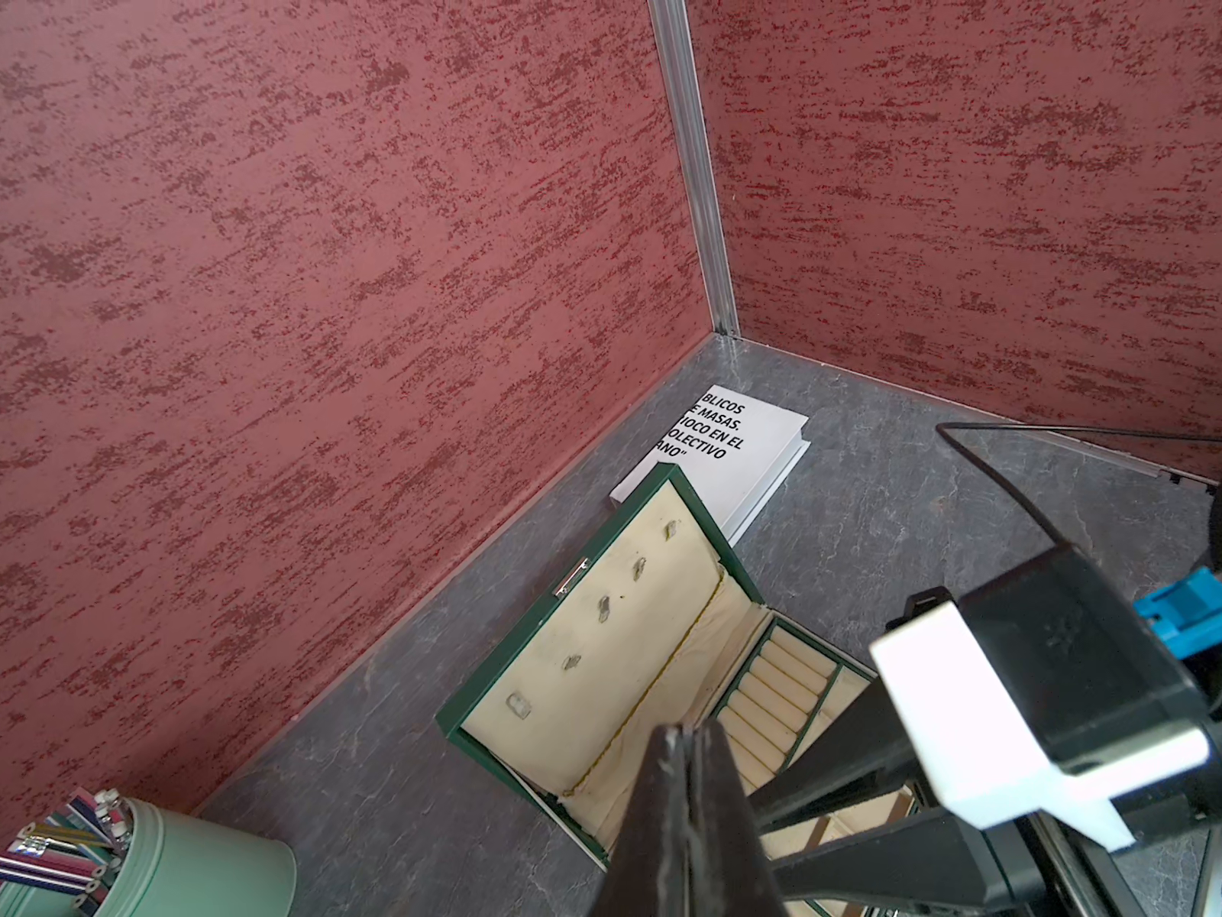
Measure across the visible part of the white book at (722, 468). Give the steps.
True size ≈ 16.0 cm
Endpoints: (671, 429), (766, 502)
Size in the image = √((766 - 671)² + (502 - 429)²) = 120 px
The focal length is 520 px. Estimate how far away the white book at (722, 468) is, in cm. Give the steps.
Depth = focal length × true size / size in the image = 520 × 16.0 / 120 = 69.3 cm
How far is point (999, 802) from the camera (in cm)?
9.3
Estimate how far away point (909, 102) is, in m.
0.55
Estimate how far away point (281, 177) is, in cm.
44.1
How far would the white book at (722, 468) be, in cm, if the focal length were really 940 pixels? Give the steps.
Depth = focal length × true size / size in the image = 940 × 16.0 / 120 = 125.3 cm
